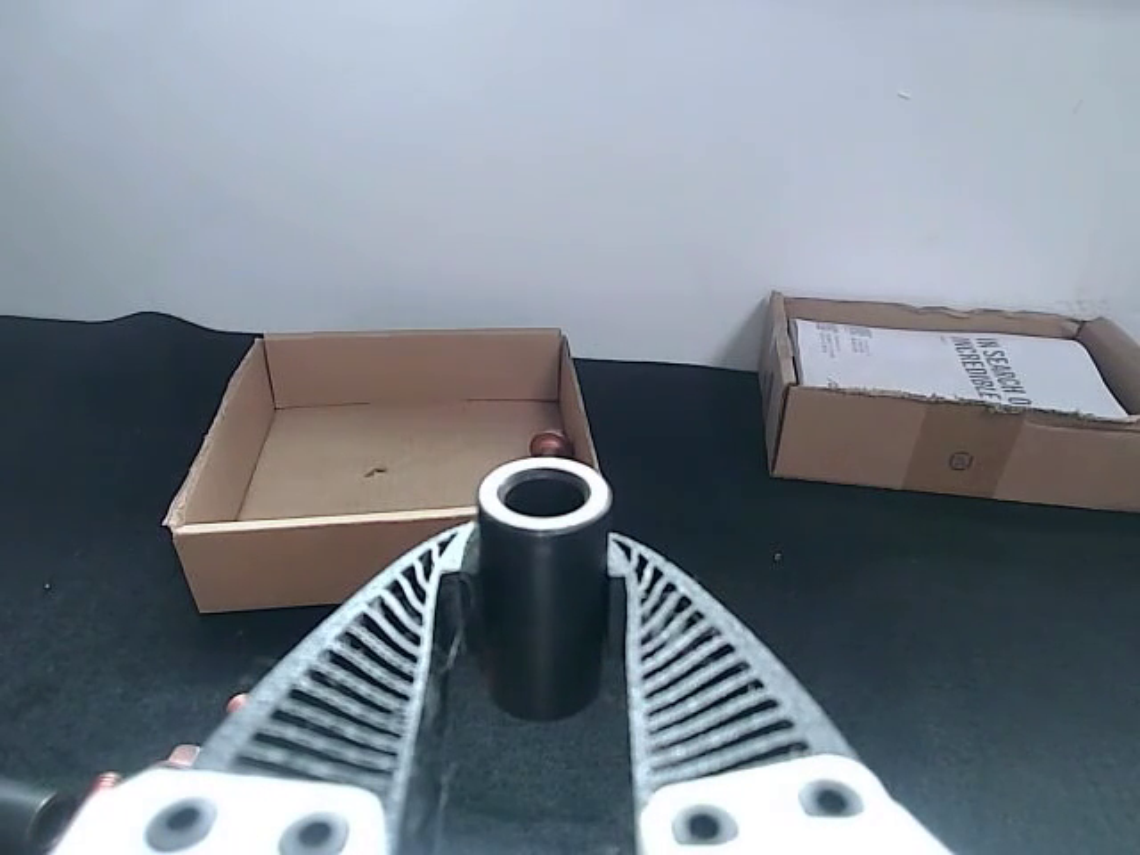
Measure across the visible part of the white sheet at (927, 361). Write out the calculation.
Real size ≈ 15.1 cm
Edges: (796, 347), (1104, 381)
Size in the image = sqrt((1104 - 796)^2 + (381 - 347)^2) = 310 px
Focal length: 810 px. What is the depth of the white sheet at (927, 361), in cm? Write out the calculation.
Depth = focal length * real size / size in the image = 810 * 15.1 / 310 = 39.5 cm
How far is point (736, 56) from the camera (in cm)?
40.8
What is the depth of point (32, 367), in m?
0.475
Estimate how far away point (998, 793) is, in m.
0.247
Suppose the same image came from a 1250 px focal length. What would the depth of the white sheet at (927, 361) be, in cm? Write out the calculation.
Depth = focal length * real size / size in the image = 1250 * 15.1 / 310 = 60.9 cm
